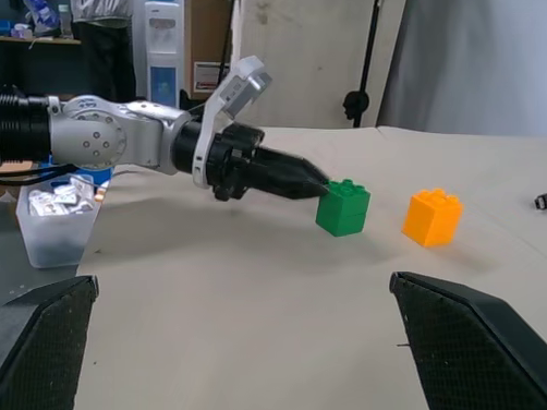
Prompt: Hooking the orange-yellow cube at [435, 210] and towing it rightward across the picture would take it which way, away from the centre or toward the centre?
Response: away from the centre

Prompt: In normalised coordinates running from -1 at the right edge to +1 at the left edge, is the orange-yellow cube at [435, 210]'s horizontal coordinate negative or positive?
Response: negative

